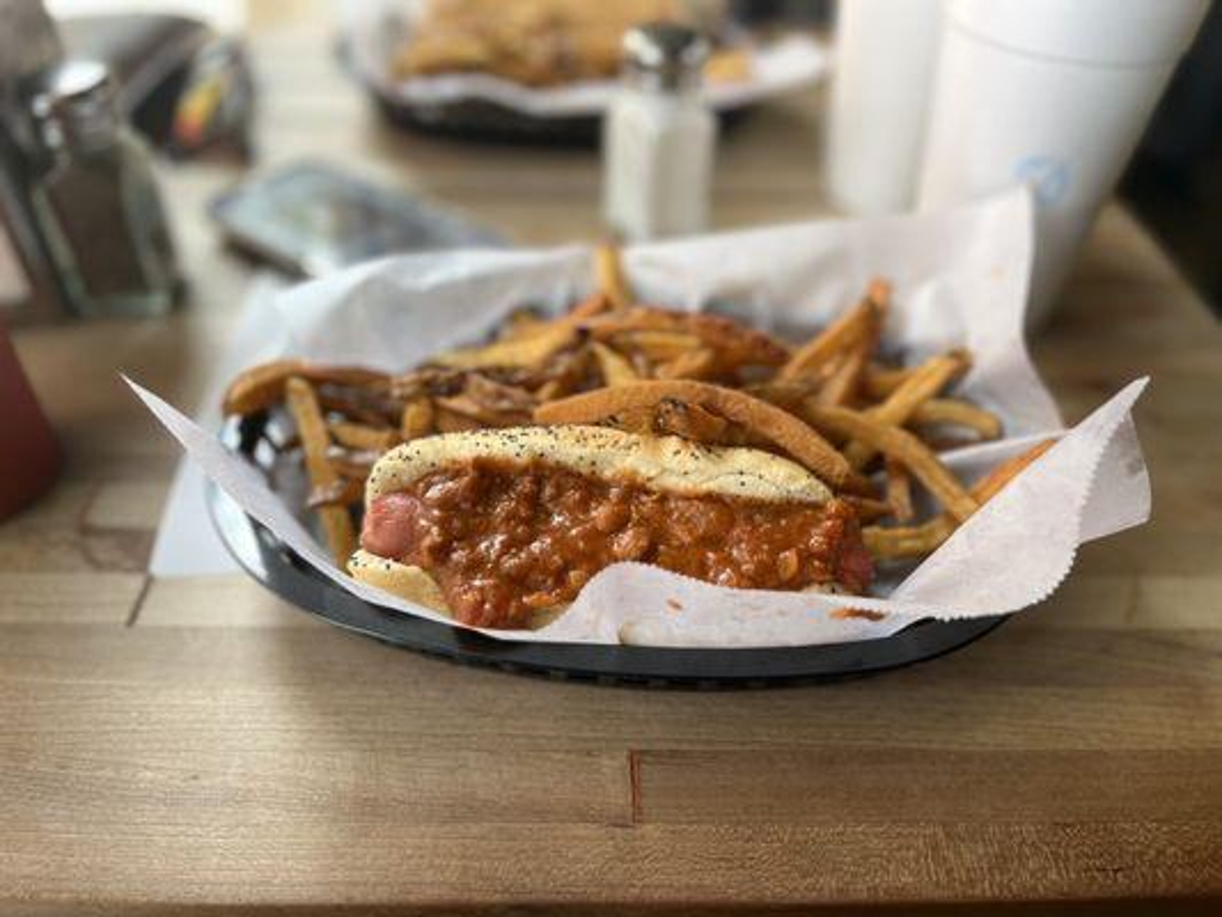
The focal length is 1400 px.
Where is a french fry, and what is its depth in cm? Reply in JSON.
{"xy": [716, 404], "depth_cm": 42.3}
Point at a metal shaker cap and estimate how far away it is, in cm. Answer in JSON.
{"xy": [79, 104], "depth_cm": 49.7}
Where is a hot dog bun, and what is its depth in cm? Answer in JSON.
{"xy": [583, 459], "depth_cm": 41.5}
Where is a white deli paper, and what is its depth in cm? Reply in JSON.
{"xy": [769, 294], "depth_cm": 52.7}
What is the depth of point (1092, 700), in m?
0.421
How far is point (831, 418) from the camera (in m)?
0.448
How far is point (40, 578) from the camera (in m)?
0.454
